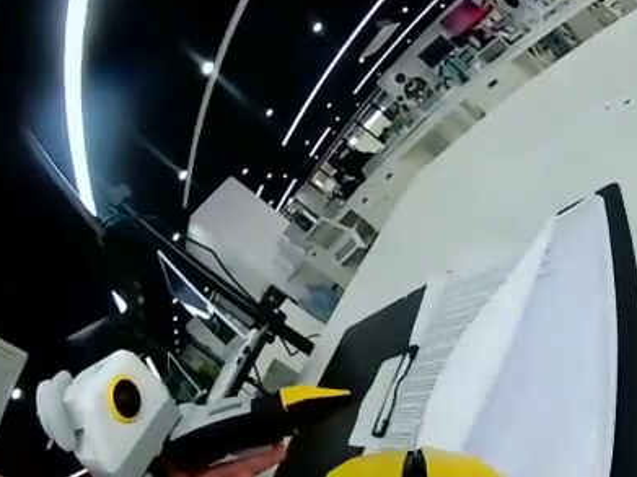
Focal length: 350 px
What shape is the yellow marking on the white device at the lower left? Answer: It is a round ring.
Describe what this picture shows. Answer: A tilted wrist-camera view shows a yellow-tipped gripper by papers in a black holder on a white table, in a large room with a dark ceiling and strip lights.
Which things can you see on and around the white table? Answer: There are sheets of paper, a black folder or clipboard, a gripper with yellow tips and a white device with a yellow ring.
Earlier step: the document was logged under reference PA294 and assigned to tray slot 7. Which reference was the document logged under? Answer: The document was logged under reference PA294.
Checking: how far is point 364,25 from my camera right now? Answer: 4.74 metres.
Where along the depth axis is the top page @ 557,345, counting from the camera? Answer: 0.15 metres.
